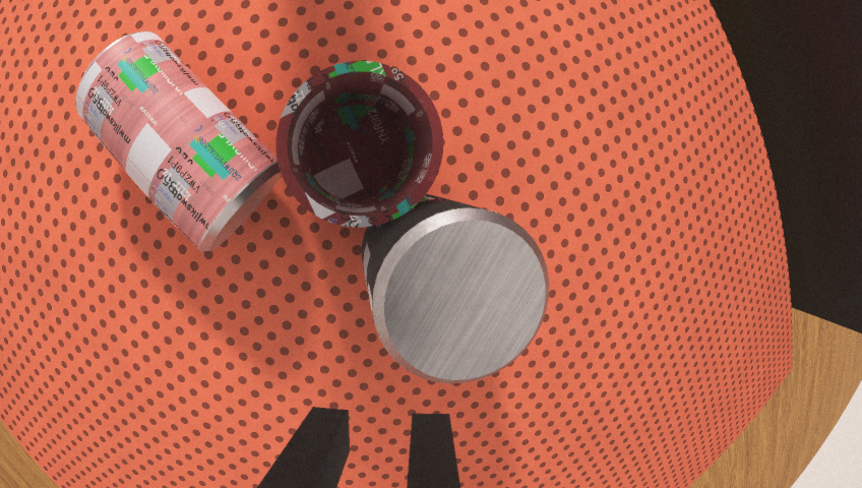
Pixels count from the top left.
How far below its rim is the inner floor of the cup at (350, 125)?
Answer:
3.0 inches
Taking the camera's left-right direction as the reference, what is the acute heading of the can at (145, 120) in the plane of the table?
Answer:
46 deg
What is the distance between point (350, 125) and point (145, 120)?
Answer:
4.7 inches
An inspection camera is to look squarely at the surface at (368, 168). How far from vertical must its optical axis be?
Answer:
0 deg
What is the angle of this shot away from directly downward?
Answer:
16 deg
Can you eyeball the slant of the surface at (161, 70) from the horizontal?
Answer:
47 deg
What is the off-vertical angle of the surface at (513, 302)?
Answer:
90 deg
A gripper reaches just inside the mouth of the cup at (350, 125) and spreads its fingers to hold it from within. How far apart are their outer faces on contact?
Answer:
2.4 inches
